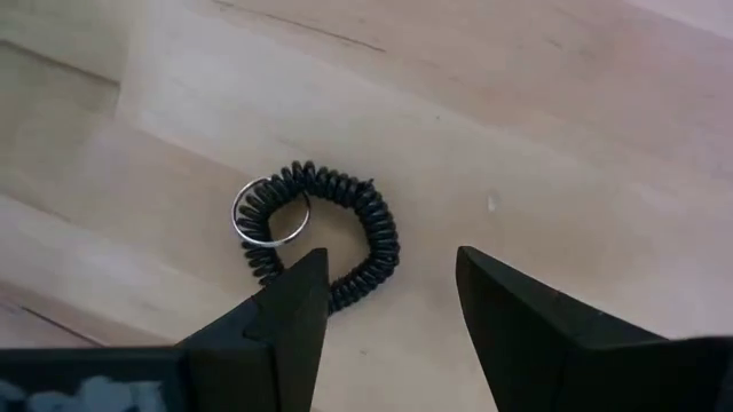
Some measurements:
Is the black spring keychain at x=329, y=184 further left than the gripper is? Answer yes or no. yes
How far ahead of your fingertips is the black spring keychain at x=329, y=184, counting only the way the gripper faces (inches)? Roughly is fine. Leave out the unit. 1
